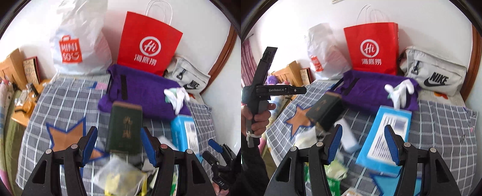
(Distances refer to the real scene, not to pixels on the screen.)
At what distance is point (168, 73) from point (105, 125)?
397mm

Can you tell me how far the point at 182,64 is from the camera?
33.9 cm

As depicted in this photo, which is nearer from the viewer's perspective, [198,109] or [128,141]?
[128,141]

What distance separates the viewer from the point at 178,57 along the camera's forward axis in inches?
12.99

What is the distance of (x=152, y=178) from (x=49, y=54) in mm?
745

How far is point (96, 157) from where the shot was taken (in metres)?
0.20

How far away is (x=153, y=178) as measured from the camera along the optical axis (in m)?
0.16

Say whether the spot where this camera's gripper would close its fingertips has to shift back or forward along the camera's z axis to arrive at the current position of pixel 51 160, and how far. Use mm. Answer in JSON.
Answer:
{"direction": "back", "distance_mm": 80}

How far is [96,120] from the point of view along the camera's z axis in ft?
0.83

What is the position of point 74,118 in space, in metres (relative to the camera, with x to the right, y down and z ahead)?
(-0.130, 0.040, 0.246)

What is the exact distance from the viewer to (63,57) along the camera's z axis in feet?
0.82

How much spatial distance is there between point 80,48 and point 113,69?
0.508 feet

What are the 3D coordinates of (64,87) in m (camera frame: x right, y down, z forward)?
(-0.199, -0.064, 0.295)

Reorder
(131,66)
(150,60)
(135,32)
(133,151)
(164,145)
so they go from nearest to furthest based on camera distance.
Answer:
(164,145) → (133,151) → (135,32) → (150,60) → (131,66)

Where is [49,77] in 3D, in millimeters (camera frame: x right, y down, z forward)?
(-521, -204, 531)

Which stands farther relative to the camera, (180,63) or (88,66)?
(180,63)

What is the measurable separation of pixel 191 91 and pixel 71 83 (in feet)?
2.02

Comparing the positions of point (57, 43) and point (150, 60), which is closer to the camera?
point (57, 43)

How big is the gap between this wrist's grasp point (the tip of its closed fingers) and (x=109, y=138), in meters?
0.06

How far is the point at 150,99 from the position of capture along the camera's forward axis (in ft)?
1.10

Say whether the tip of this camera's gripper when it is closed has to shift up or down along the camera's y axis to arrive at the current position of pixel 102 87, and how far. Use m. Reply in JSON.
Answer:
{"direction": "up", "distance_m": 0.097}

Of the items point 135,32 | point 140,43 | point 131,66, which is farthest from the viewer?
point 131,66

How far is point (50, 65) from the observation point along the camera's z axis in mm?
456

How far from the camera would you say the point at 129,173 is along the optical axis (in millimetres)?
177

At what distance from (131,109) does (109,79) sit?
0.484 ft

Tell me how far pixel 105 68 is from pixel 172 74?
0.33 metres

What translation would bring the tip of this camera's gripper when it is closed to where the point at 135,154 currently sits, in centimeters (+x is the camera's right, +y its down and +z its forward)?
(3.4, 6.6, 3.8)
